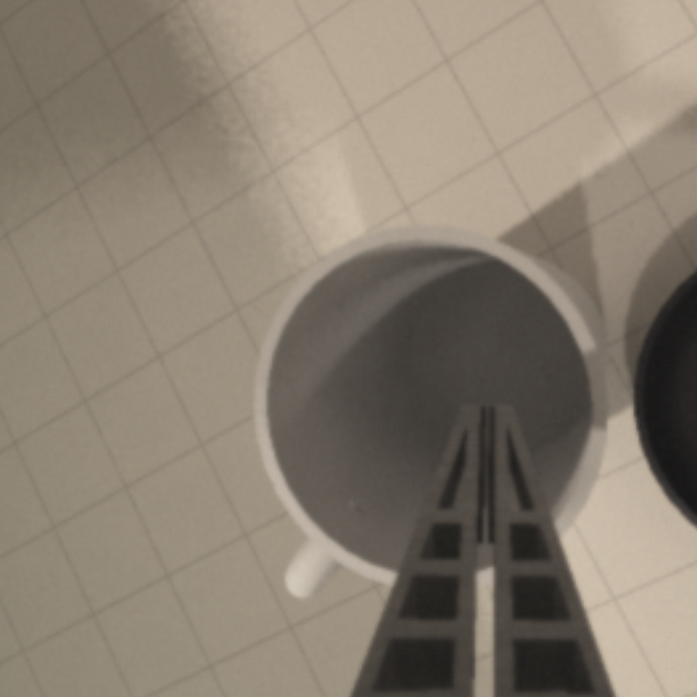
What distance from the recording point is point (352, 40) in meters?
0.24

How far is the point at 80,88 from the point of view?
289mm

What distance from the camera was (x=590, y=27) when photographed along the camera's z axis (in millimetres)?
202

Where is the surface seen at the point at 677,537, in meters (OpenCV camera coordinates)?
(0.116, 0.066, 0.207)

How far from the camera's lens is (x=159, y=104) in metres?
0.28

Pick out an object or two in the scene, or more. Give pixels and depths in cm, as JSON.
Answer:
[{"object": "mug", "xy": [405, 381], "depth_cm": 22.9}]

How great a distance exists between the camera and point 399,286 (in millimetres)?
190

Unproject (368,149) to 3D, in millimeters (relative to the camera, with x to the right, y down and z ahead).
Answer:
(10, -78, 240)

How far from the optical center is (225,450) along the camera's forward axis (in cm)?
27.7

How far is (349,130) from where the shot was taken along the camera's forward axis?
24.3 centimetres

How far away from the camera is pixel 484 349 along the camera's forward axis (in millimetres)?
225
